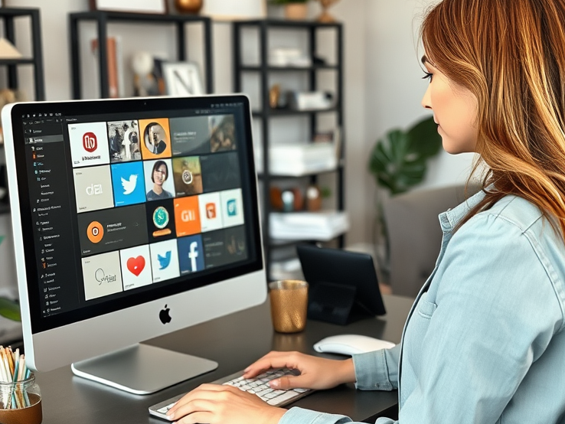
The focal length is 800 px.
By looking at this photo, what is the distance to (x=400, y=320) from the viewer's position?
5.84 feet

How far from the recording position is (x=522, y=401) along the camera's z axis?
1044 millimetres

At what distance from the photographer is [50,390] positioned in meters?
1.38

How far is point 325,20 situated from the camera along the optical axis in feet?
14.6

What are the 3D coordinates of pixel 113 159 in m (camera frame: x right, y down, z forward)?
(-0.29, -0.09, 1.39)

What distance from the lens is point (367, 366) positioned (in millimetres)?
1375

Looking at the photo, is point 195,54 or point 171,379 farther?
point 195,54

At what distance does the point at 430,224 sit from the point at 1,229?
1786 mm

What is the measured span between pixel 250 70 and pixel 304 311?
2695 mm

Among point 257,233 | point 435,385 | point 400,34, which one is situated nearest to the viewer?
point 435,385

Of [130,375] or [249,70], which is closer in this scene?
[130,375]

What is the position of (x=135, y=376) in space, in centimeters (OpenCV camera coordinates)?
(-26, 29, 142)

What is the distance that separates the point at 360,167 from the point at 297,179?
0.59 metres

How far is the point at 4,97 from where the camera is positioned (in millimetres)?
3109

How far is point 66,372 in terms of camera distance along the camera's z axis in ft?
4.84

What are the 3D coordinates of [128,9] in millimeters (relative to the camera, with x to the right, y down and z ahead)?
(-703, -923, 3663)

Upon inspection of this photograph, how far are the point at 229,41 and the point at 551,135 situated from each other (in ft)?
11.1

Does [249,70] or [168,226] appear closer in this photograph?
[168,226]

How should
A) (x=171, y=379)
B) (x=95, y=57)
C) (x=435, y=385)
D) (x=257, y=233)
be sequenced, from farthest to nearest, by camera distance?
(x=95, y=57), (x=257, y=233), (x=171, y=379), (x=435, y=385)

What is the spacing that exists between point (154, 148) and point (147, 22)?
98.3 inches

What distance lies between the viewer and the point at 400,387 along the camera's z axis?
1146mm

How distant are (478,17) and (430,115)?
3.71 m

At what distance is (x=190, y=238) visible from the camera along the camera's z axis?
1.53 m
